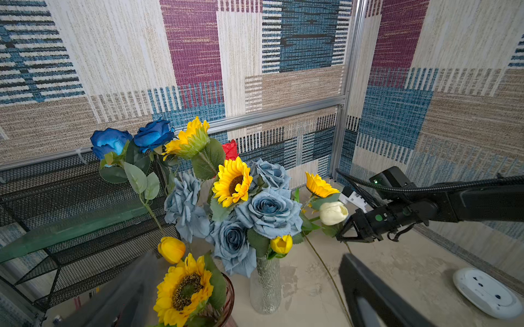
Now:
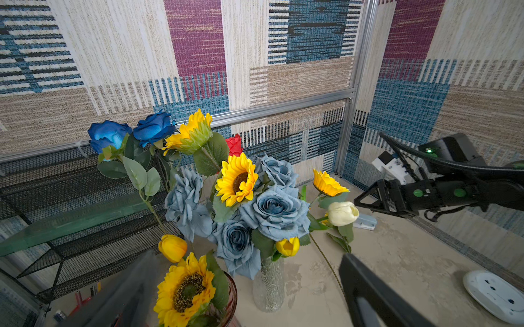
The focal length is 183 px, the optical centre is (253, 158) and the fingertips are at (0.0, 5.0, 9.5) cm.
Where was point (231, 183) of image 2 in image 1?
[228, 186]
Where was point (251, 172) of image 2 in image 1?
[246, 175]
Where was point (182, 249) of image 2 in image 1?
[180, 250]
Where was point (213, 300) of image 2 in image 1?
[210, 299]
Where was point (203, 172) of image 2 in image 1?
[201, 176]
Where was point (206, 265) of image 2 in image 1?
[204, 264]
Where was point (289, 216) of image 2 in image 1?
[282, 215]
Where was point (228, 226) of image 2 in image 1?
[225, 227]
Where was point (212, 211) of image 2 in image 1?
[209, 213]
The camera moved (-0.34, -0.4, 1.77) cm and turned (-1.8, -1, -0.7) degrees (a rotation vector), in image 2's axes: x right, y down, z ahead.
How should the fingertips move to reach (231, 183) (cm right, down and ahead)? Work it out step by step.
Match in image 1: (228, 186)
Lens distortion: small
Without the rotation = (228, 186) rotated by (1.8, 1, 0.7) degrees = (231, 180)
Parallax in y = 180 − 183 = -3 px, too small to triangulate
Depth by eye ≈ 27.9 cm
Right of the camera ≈ -3.3 cm
Down from the camera ≈ 3.5 cm
From the fingertips = (right, down, depth) − fingertips = (-3.3, 3.5, 27.9) − (0.0, 5.0, 9.5) = (-3.3, -1.5, 18.4) cm
Would closing now pinch that exact spot? no
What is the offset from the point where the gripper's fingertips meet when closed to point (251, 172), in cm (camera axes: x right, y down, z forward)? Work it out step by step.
Match in image 1: (246, 175)
Lens distortion: small
Without the rotation = (246, 175) rotated by (1.8, 1, 0.7) degrees = (249, 169)
Parallax in y = 169 − 172 = -3 px, too small to triangulate
Depth by eye ≈ 25.3 cm
Right of the camera ≈ -0.2 cm
Down from the camera ≈ 1.8 cm
From the fingertips = (right, down, depth) − fingertips = (-0.2, 1.8, 25.3) − (0.0, 5.0, 9.5) = (-0.2, -3.2, 15.8) cm
Would closing now pinch that exact spot? no
